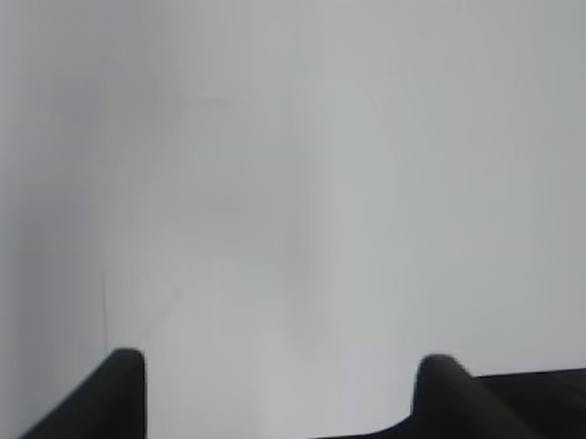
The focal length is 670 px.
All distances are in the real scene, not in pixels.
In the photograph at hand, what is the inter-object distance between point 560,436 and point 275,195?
0.636 feet

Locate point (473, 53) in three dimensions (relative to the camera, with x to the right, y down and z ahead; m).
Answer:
(0.097, -0.089, 0.362)

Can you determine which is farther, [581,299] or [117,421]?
[581,299]

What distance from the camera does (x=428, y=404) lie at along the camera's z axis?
0.11 meters

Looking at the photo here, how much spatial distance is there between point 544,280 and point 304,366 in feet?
0.44

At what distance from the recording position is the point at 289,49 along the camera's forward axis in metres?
0.35

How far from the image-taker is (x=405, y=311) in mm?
351

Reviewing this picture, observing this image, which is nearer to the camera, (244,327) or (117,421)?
(117,421)

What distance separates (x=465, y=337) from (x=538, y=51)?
0.16 m

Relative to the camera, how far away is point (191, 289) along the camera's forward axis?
34.3 cm

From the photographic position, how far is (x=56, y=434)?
0.286 ft

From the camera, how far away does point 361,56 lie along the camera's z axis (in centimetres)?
35.8

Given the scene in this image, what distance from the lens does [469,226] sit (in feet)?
1.17

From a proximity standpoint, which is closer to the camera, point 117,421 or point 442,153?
point 117,421

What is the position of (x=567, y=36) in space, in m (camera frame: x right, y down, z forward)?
(0.148, -0.099, 0.366)

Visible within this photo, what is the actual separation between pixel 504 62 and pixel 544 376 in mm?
168

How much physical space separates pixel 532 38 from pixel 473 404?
310mm

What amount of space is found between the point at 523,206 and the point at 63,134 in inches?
9.59

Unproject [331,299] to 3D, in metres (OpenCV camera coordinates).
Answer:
(0.020, 0.041, 0.348)

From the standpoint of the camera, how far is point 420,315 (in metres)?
0.35

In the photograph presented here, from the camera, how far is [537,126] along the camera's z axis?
0.36m
